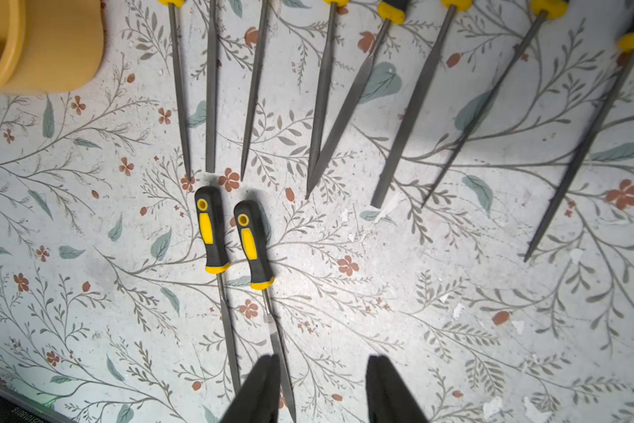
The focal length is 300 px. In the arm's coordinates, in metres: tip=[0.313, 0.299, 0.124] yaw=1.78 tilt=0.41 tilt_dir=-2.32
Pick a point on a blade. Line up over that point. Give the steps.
Blade: at (363, 73)
Where the gripper would land: (368, 256)
Gap right in the image ≈ -0.005 m
Gap up in the image ≈ 0.111 m
Image right, in the arm's axes = (cos(yaw), sin(yaw)) = (cos(1.78), sin(1.78)) = (-0.208, 0.978)
Image up, in the arm's axes = (-sin(yaw), cos(yaw)) = (-0.978, -0.208)
Move = gap right * image right + gap up * image up = -0.005 * (-0.208, 0.978) + 0.111 * (-0.978, -0.208) = (-0.108, -0.028) m
Target = tip + move = (0.313, 0.299) + (-0.108, -0.028) = (0.205, 0.271) m
Distance to move = sqrt((-0.108)^2 + (-0.028)^2) = 0.112 m
Already lined up (within 0.02 m)? 0.112 >= 0.02, so no
